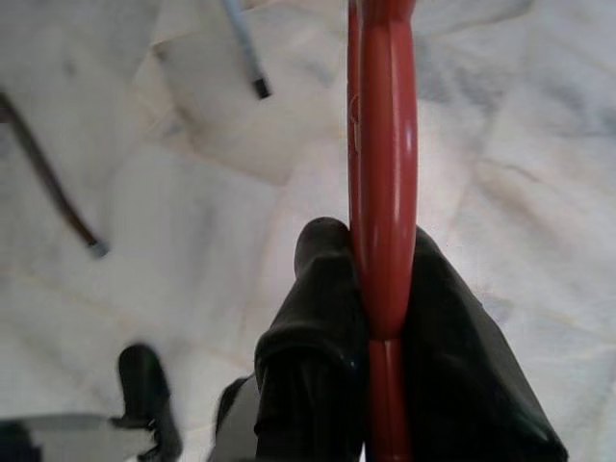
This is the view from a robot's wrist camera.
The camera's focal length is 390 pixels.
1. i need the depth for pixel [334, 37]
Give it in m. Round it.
Pixel [334, 37] sits about 0.65 meters away.
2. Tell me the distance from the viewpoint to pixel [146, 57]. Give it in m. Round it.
About 0.68 meters from the camera.
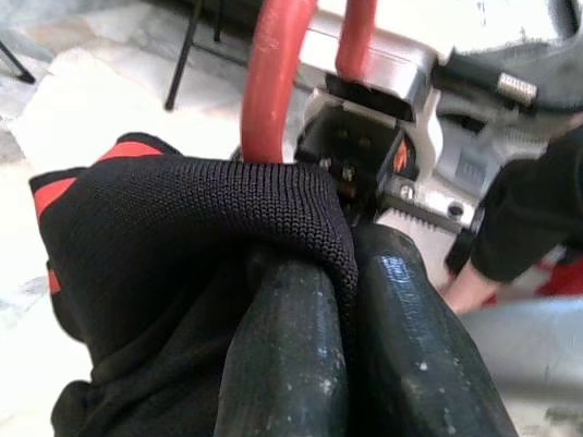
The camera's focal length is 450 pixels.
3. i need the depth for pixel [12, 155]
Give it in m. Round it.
Pixel [12, 155] sits about 0.97 meters away.
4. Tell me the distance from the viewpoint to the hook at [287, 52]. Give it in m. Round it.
About 0.07 meters from the camera.
